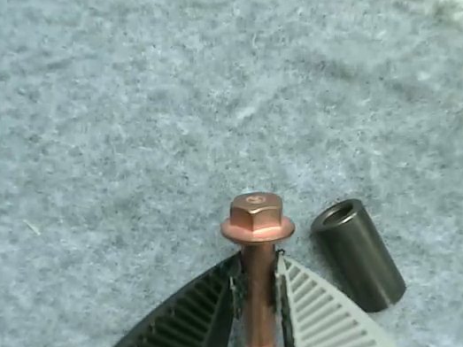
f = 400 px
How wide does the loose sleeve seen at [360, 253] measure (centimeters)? 1.8 cm or so.
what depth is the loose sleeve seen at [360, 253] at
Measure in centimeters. I'd say 12.4 cm.
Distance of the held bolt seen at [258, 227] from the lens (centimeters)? The held bolt seen at [258, 227] sits about 11.2 cm away.
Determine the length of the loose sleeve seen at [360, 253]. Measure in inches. Approximately 1.5 in.
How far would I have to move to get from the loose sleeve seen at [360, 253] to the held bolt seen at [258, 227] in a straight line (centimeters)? Roughly 3.5 cm.
